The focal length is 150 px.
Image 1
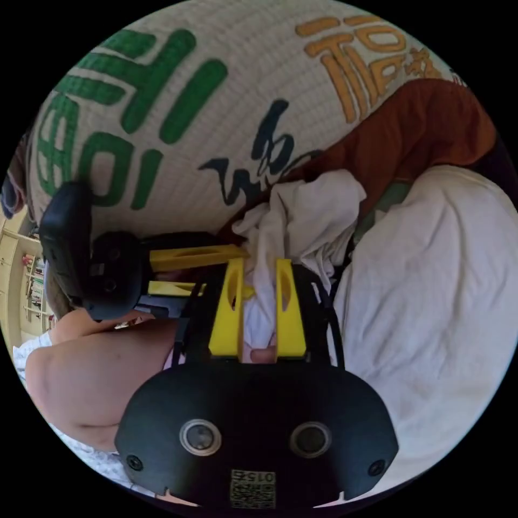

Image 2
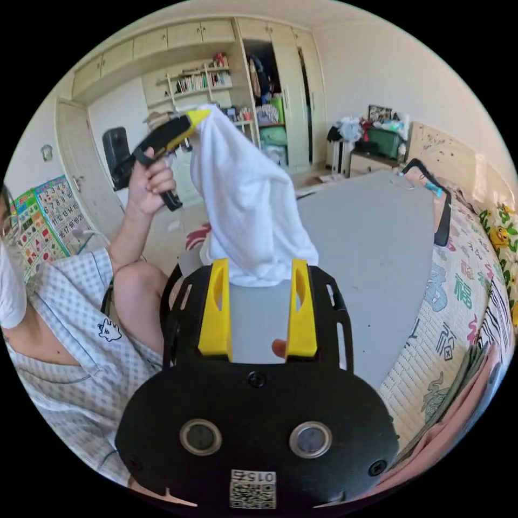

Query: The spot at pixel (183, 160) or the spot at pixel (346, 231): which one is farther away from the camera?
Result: Farther: the spot at pixel (183, 160)
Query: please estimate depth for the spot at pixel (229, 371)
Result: The camera is 4.6 cm from the spot at pixel (229, 371).
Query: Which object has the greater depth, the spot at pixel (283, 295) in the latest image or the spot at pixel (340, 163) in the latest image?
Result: Farther: the spot at pixel (340, 163) in the latest image
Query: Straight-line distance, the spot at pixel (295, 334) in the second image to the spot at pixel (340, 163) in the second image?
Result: Straight line: 259.1 cm.
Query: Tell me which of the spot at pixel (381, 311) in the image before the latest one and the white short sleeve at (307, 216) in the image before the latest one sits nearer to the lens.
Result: That would be the spot at pixel (381, 311) in the image before the latest one.
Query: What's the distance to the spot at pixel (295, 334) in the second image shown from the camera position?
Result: I'd say 6.5 cm.
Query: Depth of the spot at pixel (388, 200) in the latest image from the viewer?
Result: Around 50.9 cm.
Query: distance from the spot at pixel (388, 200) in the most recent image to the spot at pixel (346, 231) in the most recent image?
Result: Somewhere around 43.3 cm.
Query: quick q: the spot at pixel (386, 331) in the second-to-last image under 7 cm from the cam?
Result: no
